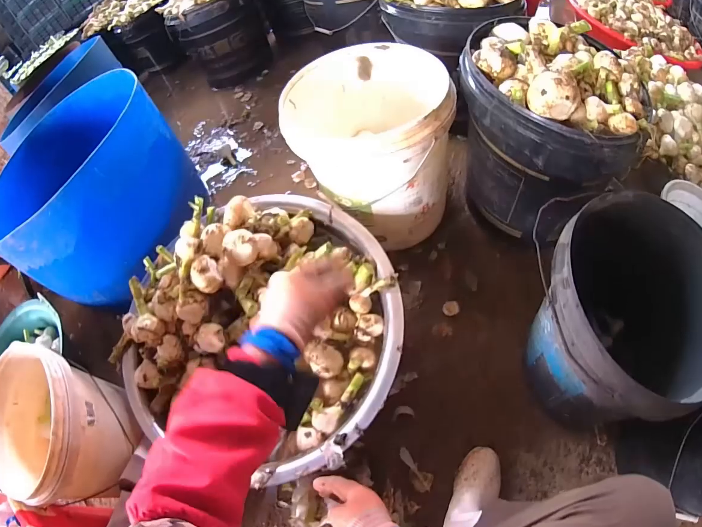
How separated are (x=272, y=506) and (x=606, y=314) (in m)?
0.80

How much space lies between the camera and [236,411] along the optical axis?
0.29 metres

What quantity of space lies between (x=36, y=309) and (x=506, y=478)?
1.32 meters

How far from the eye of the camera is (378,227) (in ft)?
2.49

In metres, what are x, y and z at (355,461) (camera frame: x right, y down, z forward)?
(0.012, 0.365, 0.613)

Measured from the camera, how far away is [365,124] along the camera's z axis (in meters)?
0.77

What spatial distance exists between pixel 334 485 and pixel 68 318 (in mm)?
1045

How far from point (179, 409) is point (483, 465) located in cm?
52.0

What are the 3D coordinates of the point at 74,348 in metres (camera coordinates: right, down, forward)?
(-0.854, 0.258, 0.885)

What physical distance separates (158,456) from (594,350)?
1.500 ft

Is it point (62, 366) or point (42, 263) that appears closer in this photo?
point (62, 366)

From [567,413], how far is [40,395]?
1013 mm

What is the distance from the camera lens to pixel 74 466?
397 millimetres

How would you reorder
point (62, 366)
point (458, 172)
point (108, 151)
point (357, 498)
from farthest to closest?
point (458, 172) > point (108, 151) > point (62, 366) > point (357, 498)

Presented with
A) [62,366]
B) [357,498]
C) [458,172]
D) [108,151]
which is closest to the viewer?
[357,498]

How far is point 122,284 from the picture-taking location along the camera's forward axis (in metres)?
0.71

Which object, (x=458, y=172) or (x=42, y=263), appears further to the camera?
(x=458, y=172)

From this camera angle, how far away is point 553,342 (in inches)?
18.39

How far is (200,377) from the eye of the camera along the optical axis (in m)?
0.32

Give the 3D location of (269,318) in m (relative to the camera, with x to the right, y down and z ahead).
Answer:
(-0.083, 0.056, 0.367)

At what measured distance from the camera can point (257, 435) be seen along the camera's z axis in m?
0.28

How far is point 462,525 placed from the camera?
44.5cm

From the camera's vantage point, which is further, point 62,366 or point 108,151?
point 108,151
